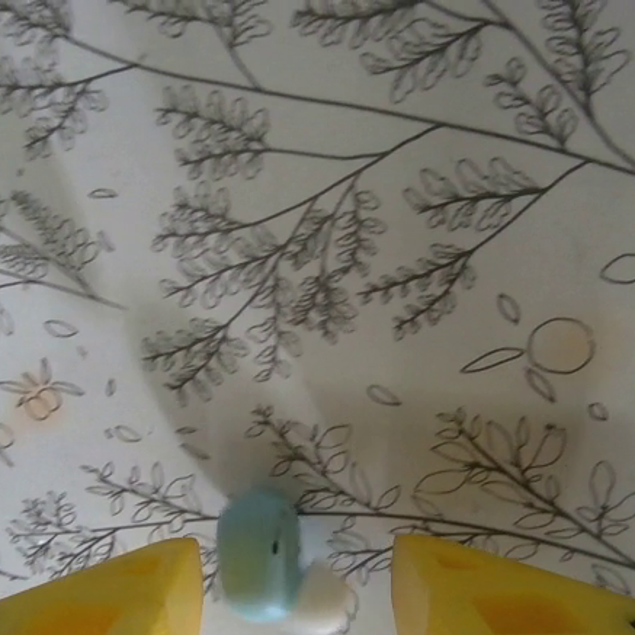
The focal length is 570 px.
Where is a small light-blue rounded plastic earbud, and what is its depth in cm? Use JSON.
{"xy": [259, 526], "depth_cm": 10.0}
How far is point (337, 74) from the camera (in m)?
0.081
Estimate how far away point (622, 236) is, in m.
0.078
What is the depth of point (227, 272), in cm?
9.5
